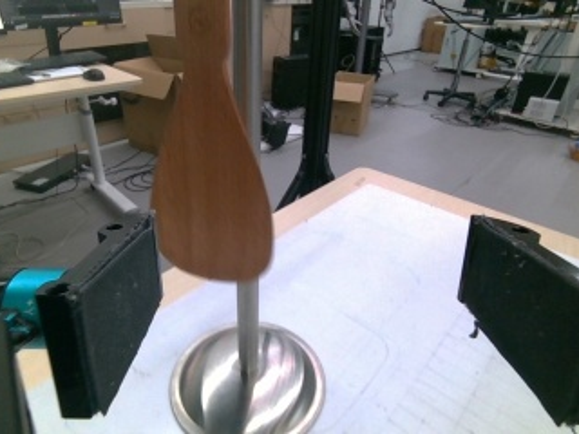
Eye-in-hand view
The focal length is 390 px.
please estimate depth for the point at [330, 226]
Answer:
63.1 cm from the camera.
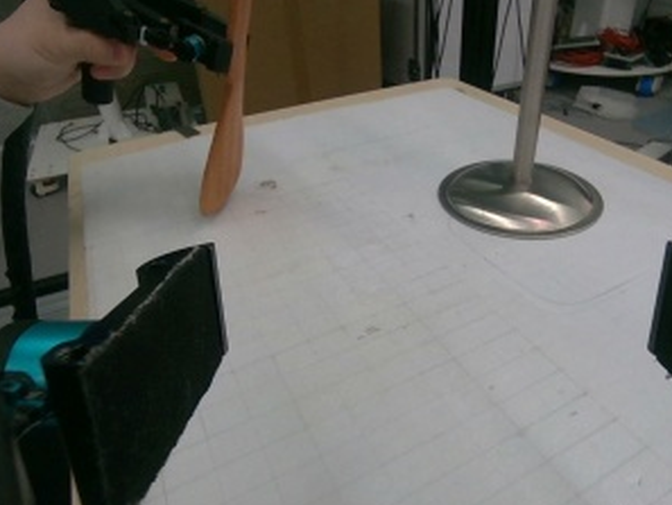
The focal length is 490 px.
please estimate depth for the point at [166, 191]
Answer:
51.4 cm from the camera.
